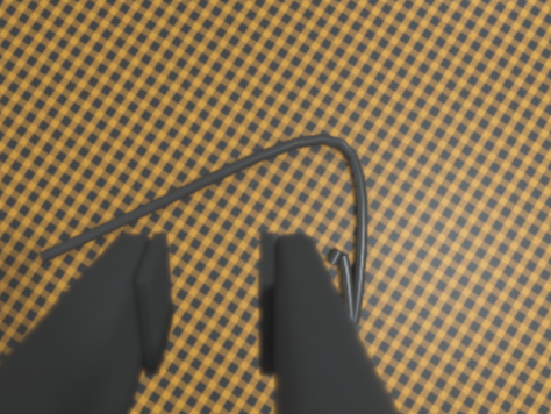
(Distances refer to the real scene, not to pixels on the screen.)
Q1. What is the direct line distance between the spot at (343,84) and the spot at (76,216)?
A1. ~18.3 cm

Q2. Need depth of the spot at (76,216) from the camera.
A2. ~36.4 cm

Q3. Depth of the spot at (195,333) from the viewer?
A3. ~35.9 cm

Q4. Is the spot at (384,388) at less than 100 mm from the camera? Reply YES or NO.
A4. YES

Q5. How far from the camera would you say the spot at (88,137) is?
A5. ~36.8 cm

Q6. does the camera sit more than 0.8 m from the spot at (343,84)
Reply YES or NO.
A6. NO

